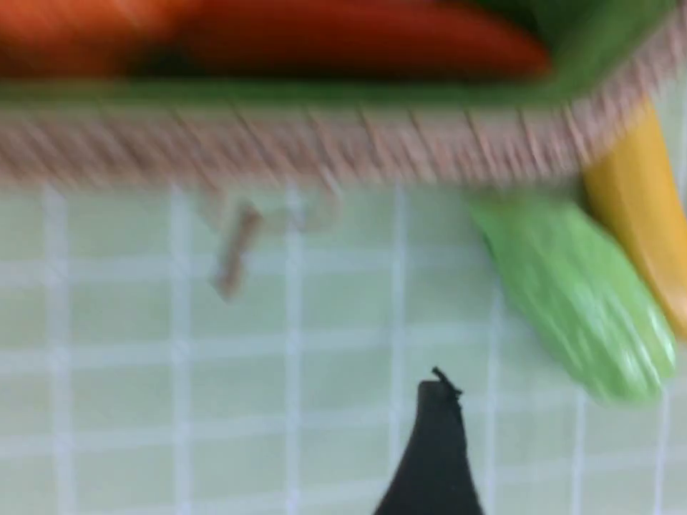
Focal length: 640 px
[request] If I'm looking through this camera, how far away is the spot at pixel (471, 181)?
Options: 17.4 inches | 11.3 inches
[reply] 11.3 inches
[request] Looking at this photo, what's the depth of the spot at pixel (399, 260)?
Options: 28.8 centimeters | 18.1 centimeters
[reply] 28.8 centimeters
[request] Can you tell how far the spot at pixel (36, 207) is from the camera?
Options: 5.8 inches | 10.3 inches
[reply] 10.3 inches
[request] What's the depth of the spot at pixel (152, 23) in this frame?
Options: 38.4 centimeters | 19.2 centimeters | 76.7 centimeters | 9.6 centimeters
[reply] 19.2 centimeters
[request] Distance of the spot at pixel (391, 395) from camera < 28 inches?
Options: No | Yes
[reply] Yes
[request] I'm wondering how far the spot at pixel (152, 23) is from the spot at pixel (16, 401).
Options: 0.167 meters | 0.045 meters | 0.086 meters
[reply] 0.167 meters
